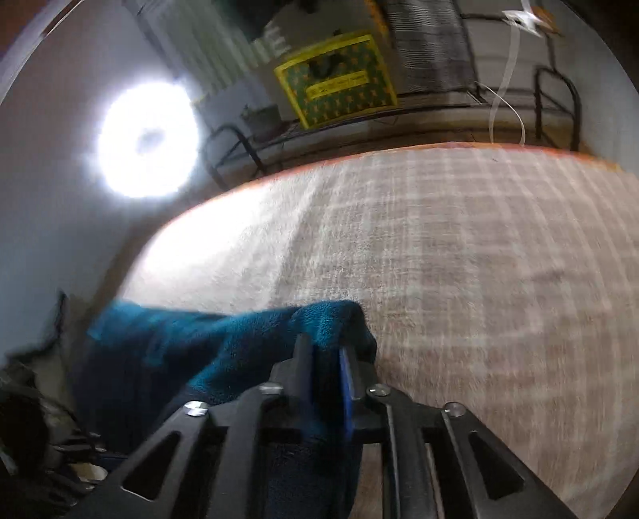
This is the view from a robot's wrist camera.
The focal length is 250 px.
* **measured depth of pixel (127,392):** 0.12 meters
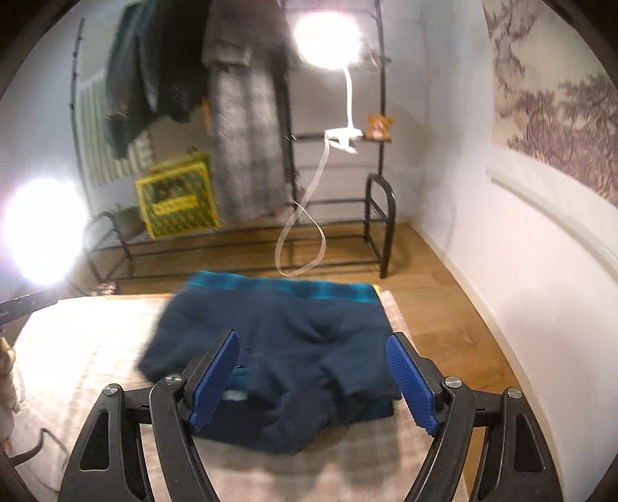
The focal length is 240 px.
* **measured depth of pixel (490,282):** 0.71 meters
